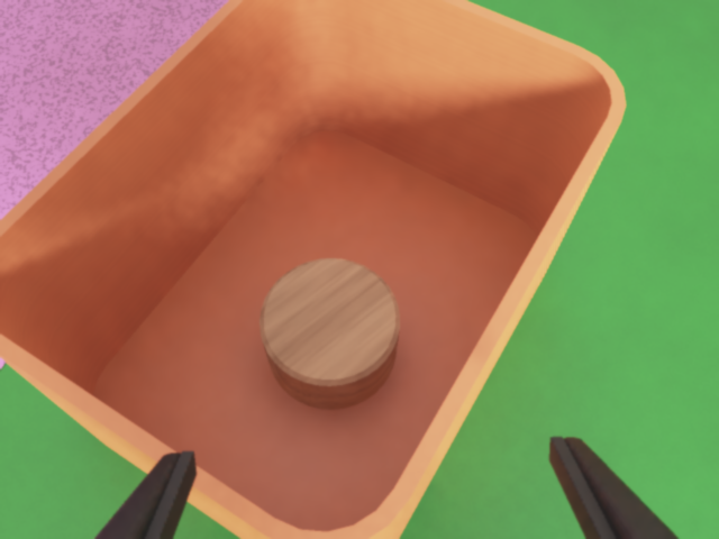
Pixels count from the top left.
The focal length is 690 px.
Is it the case that the cylinder at (330, 332) is closer to the camera than the bin at (279, 184)? Answer in JSON. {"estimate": true}
Quick one: the spot at pixel (548, 272) nearer the lens than the spot at pixel (65, 204)? Answer in JSON. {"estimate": false}
I'd like to know which is nearer the camera: the spot at pixel (164, 8) or the spot at pixel (147, 300). Answer in JSON. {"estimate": "spot at pixel (147, 300)"}
If I'm looking through this camera, how far away is the spot at pixel (701, 246) (inches)? A rough figure will do. Answer in JSON. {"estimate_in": 10}
Does the camera see the spot at pixel (343, 42) at a greater distance than the spot at pixel (44, 93)? Answer in JSON. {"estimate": false}
Estimate, in the real 3D scene, the distance from the cylinder at (330, 332) to the spot at pixel (44, 93). [inches] A rough figure will do. Answer in JSON. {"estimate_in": 45}
